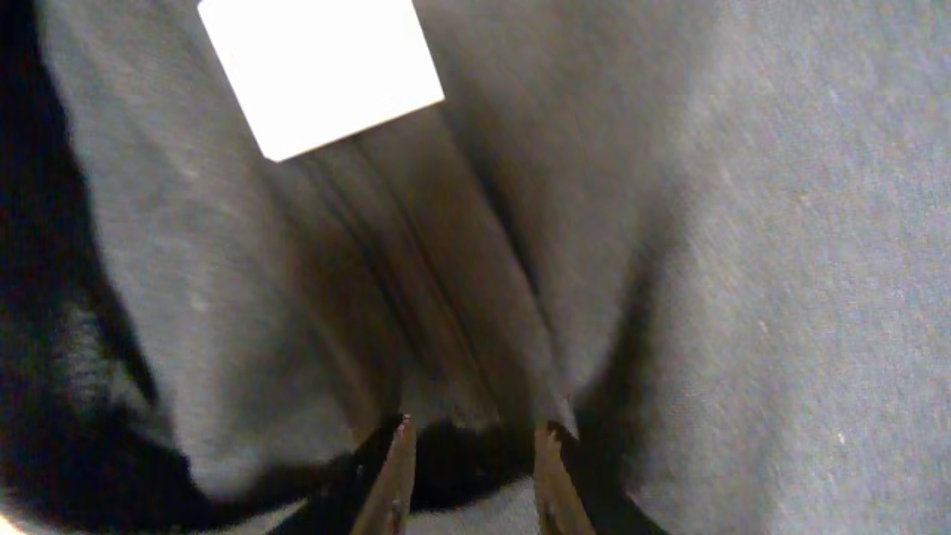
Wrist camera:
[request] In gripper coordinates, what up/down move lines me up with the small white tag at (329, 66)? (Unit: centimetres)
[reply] up by 6.7 cm
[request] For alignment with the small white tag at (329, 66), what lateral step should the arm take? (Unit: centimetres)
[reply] left by 2.7 cm
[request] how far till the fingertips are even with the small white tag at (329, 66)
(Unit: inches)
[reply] 1.1 in
